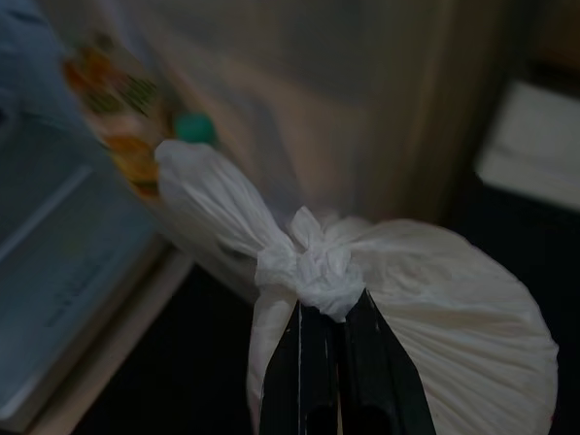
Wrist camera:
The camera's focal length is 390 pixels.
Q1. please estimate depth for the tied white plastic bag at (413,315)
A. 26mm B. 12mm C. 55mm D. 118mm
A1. D. 118mm

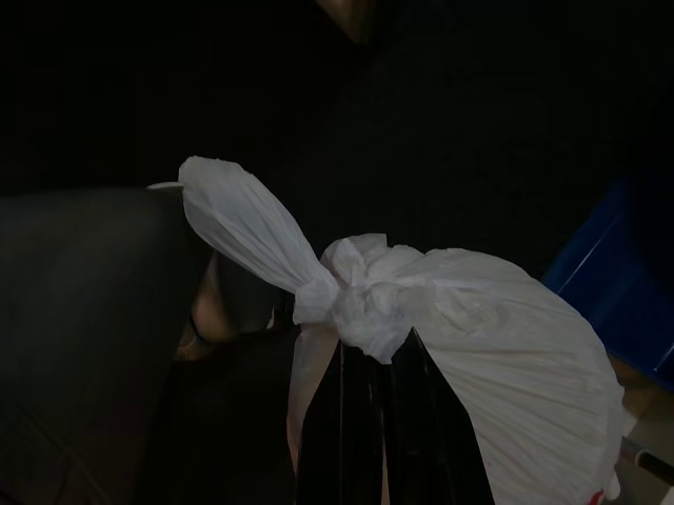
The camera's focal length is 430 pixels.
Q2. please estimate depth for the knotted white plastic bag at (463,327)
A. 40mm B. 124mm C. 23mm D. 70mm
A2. B. 124mm

